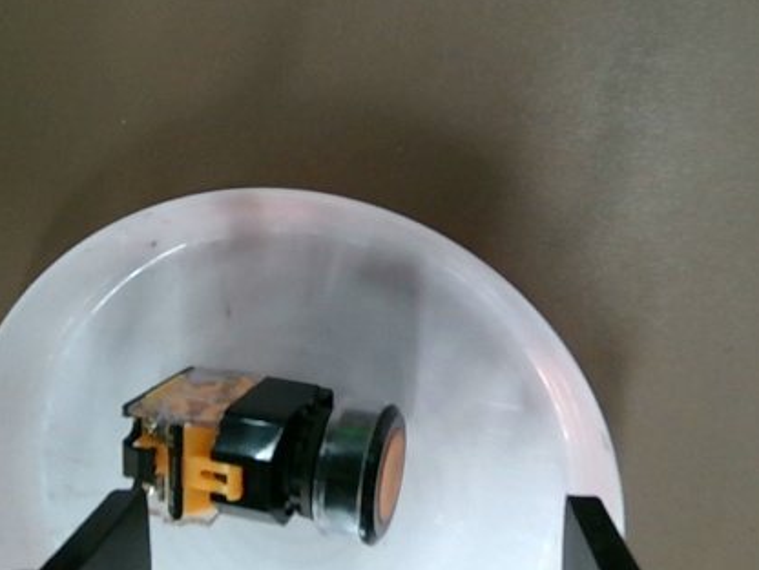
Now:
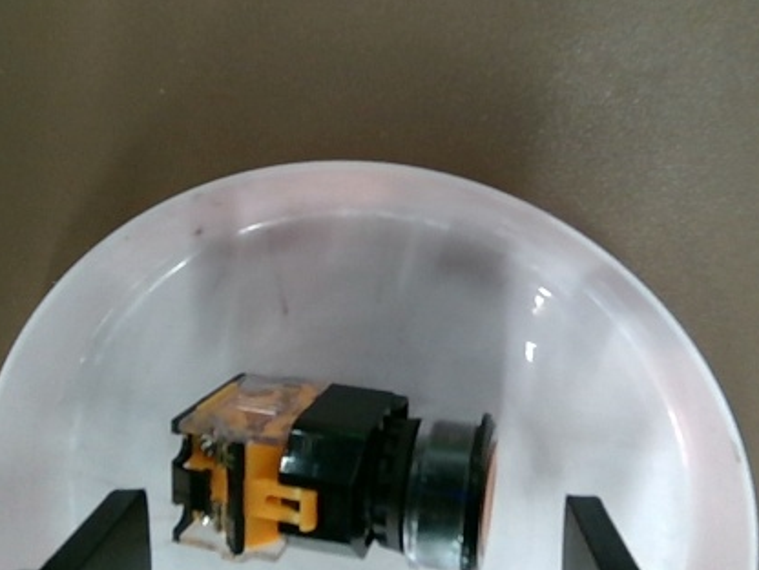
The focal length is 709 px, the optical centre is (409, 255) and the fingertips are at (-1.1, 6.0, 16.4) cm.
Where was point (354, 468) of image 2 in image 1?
[272, 448]
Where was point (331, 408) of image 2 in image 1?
[261, 397]
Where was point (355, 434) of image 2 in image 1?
[277, 419]
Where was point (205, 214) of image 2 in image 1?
[159, 229]
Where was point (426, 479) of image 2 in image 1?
[331, 458]
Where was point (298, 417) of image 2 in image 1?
[231, 404]
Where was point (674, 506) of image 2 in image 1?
[559, 487]
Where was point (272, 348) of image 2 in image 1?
[217, 344]
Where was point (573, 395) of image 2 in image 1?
[474, 390]
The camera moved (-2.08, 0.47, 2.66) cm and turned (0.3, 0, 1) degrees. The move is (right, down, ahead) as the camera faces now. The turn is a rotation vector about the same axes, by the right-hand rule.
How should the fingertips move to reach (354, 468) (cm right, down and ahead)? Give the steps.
Match in image 1: (272, 448)
Lens distortion: small
Without the rotation = (272, 448) rotated by (-0.3, 0, -1) degrees = (275, 454)
Shift in x = 275 − 354 = -79 px
Pixels from centre = 275 − 409 = -134 px
Depth = (focal length × move right − pixels from centre × move ahead) ÷ shift = (709 × (-2.08) − (-134) × 2.66) ÷ (-79) = (-1474.72 − (-356.44)) ÷ (-79) = -1118.28 ÷ (-79) = 14.2 cm
Right of the camera = (x − centre x) × depth ÷ focal length = (354 − 409) × 14.2 ÷ 709 = -1.1 cm
Down from the camera = (y − centre y) × depth ÷ focal length = (468 − 255) × 14.2 ÷ 709 = 4.3 cm
From the fingertips = (right, down, depth) − fingertips = (-1.1, 4.3, 14.2) − (-1.1, 6.0, 16.4) = (0.0, -1.7, -2.2) cm
Would closing now pinch that exact spot? no
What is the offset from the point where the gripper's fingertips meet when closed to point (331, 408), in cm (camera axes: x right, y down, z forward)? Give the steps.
Match in image 1: (261, 397)
Lens distortion: small
Without the rotation = (261, 397) rotated by (-0.3, 0, -1) degrees = (263, 403)
Shift in x = 263 − 331 = -68 px
Pixels from centre = 263 − 409 = -146 px
Depth = (focal length × move right − pixels from centre × move ahead) ÷ shift = (709 × (-2.08) − (-146) × 2.66) ÷ (-68) = (-1474.72 − (-388.36)) ÷ (-68) = -1086.36 ÷ (-68) = 16.0 cm
Right of the camera = (x − centre x) × depth ÷ focal length = (331 − 409) × 16.0 ÷ 709 = -1.8 cm
Down from the camera = (y − centre y) × depth ÷ focal length = (408 − 255) × 16.0 ÷ 709 = 3.5 cm
From the fingertips = (right, down, depth) − fingertips = (-1.8, 3.5, 16.0) − (-1.1, 6.0, 16.4) = (-0.7, -2.5, -0.4) cm
Would closing now pinch that exact spot? no
